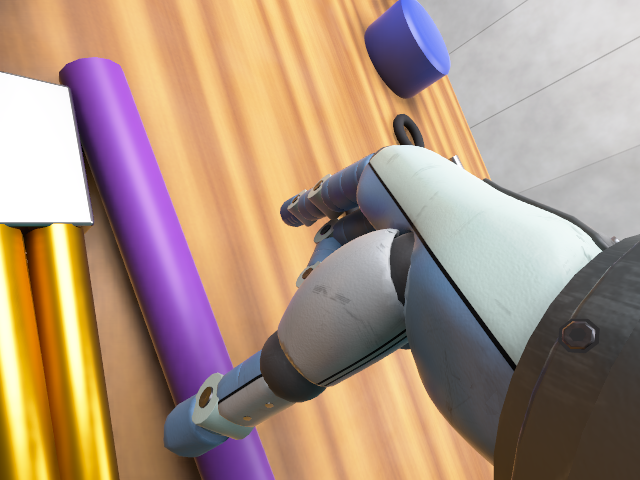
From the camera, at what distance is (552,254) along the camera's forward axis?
0.057 meters

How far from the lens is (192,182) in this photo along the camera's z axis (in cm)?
22.1

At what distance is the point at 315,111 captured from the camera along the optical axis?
0.340 meters

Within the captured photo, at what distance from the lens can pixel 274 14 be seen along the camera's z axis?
0.345 metres

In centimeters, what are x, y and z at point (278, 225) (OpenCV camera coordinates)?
(-2.8, -1.0, 25.9)

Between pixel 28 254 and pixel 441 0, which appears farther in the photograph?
pixel 441 0

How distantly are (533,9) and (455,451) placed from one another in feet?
4.959

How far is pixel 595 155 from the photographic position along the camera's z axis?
1260 mm

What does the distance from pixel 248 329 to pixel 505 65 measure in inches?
60.14

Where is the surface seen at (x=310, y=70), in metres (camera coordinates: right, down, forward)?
(-0.009, -0.156, 0.357)

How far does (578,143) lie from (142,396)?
4.936ft

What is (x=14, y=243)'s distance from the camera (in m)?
0.136

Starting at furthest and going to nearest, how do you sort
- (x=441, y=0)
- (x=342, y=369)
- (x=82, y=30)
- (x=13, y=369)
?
1. (x=441, y=0)
2. (x=82, y=30)
3. (x=13, y=369)
4. (x=342, y=369)

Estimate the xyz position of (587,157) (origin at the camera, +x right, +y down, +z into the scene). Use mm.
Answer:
(876, -270, 1274)

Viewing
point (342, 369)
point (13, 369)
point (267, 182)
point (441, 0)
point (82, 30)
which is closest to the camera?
point (342, 369)

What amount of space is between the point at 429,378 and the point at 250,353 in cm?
15.9

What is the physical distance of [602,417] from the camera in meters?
0.034

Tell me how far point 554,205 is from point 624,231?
213mm

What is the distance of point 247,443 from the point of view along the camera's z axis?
16.3 cm

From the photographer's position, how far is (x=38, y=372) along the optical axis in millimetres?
130

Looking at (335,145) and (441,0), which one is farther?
(441,0)

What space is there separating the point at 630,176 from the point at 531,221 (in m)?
1.491

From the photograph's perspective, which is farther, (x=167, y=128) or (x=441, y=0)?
(x=441, y=0)
